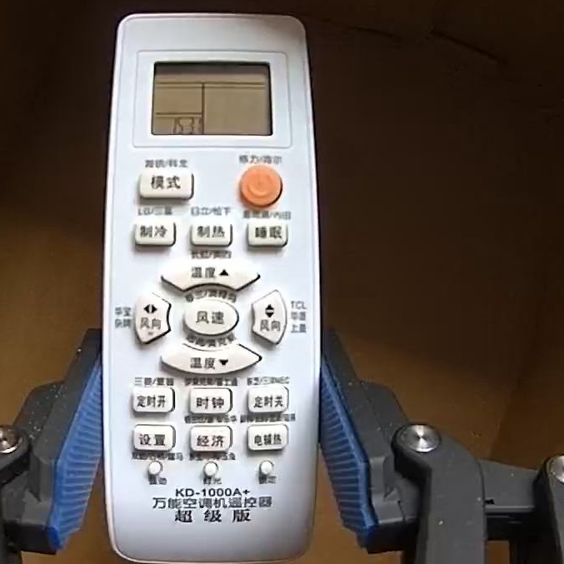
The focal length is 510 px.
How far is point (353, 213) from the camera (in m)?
0.17
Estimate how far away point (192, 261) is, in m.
0.11
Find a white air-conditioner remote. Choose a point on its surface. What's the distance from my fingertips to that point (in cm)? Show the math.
Where the fingertips would meet: at (216, 350), depth ≈ 12.9 cm
White air-conditioner remote: at (210, 283), depth ≈ 10.7 cm
Forward = object depth − fingertip depth = 10.7 − 12.9 = -2.2 cm
Right of the fingertips ≈ -0.2 cm
Down from the fingertips ≈ -2.1 cm
Total distance = √(forward² + right² + down²) = √((-2.2)² + (-0.2)² + (-2.1)²) = 3.0 cm
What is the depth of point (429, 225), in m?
0.17
